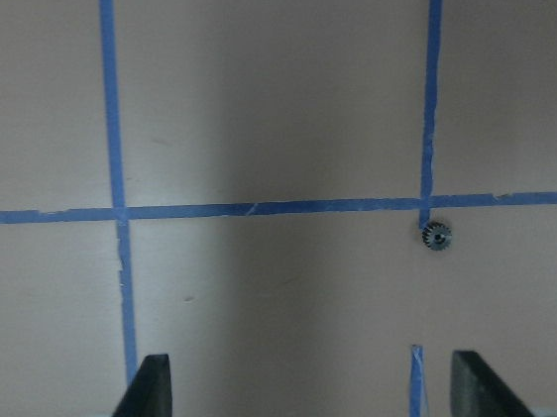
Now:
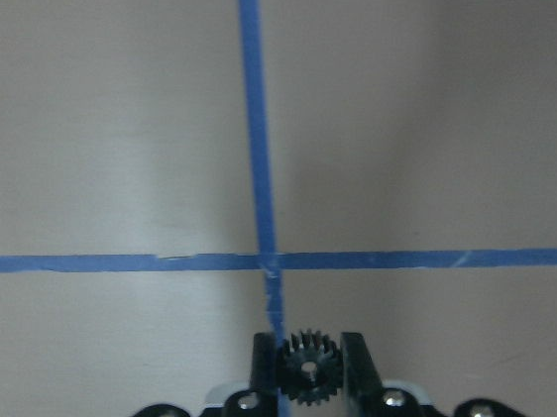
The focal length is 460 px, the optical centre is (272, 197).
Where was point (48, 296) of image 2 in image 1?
out of view
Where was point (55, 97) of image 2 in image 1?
out of view
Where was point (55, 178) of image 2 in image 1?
out of view
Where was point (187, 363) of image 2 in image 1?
out of view
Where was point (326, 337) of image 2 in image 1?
on the gripper
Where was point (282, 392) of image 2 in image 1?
on the gripper
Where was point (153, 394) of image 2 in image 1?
out of view
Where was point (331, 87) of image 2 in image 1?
out of view
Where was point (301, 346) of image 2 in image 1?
on the gripper
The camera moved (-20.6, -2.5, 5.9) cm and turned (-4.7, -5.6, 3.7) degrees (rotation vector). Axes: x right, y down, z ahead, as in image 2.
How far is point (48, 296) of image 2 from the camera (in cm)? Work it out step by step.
In image 1: out of view, so can't triangulate
Estimated depth ≈ 26.7 cm
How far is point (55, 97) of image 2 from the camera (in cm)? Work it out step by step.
In image 1: out of view, so can't triangulate
Estimated depth ≈ 24.0 cm
